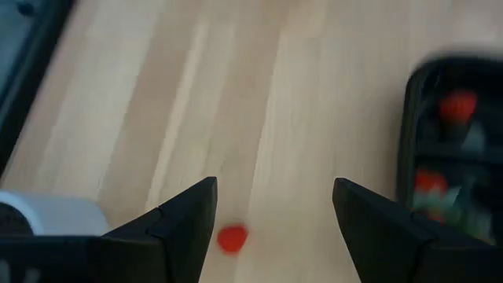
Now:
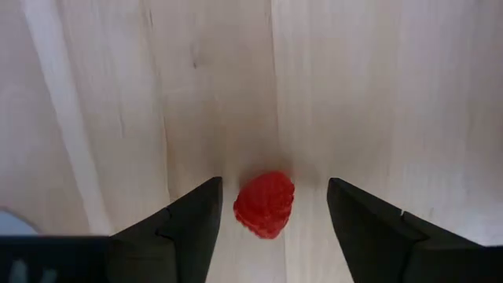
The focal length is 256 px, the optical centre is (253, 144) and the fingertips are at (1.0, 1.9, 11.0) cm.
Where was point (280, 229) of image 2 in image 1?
[239, 248]
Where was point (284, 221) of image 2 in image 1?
[241, 245]
